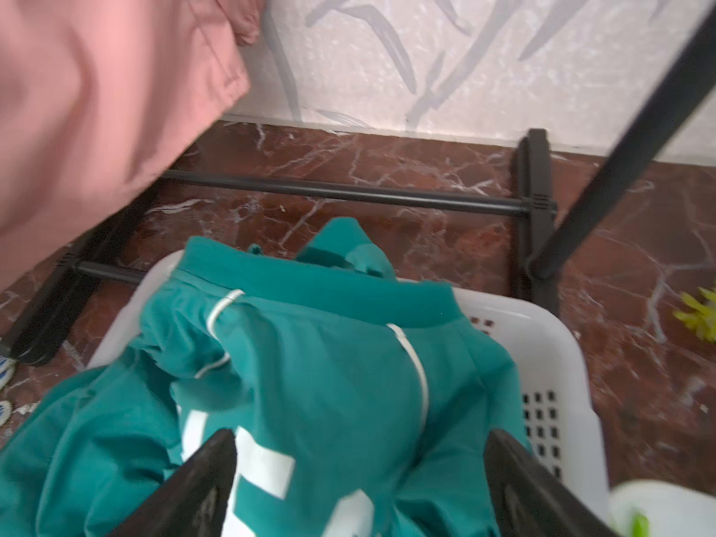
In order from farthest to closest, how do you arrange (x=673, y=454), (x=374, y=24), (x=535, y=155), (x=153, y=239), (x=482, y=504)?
(x=153, y=239), (x=374, y=24), (x=535, y=155), (x=673, y=454), (x=482, y=504)

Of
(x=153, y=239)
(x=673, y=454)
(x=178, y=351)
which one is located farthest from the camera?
(x=153, y=239)

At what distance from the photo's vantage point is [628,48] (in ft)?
1.089

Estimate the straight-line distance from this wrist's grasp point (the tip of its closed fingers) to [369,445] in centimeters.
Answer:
6.1

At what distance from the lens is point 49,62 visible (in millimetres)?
243

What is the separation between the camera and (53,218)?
0.874 feet

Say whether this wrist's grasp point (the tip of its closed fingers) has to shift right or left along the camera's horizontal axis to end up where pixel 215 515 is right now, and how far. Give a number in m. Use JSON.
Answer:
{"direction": "left", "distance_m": 0.040}

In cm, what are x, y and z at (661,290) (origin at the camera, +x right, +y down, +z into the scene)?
(30.9, 2.1, 30.8)

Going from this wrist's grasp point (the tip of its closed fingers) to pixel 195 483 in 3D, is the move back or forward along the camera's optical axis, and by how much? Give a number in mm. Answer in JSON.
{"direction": "back", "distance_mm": 22}

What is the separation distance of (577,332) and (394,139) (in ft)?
1.094

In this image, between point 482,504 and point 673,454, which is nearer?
point 482,504

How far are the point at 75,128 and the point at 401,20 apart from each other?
0.363 meters

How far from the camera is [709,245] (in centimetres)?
32.2

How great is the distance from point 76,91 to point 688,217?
62.4 cm

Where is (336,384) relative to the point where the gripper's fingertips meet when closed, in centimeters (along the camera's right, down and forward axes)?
(-1.1, 0.5, 6.0)

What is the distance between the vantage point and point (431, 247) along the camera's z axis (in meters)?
0.368

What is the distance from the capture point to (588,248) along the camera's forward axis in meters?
0.339

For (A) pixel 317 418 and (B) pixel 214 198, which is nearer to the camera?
(A) pixel 317 418

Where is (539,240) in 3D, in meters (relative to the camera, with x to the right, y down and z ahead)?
(0.185, -0.026, 0.309)

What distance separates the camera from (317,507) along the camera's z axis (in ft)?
0.424

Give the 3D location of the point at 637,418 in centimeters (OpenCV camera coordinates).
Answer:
(24.4, 12.2, 26.3)

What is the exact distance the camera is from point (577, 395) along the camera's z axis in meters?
0.185

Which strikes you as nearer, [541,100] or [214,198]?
[541,100]

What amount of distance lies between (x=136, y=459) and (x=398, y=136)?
1.489 ft

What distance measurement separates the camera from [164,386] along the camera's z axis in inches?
7.80

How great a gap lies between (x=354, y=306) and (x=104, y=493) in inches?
6.95
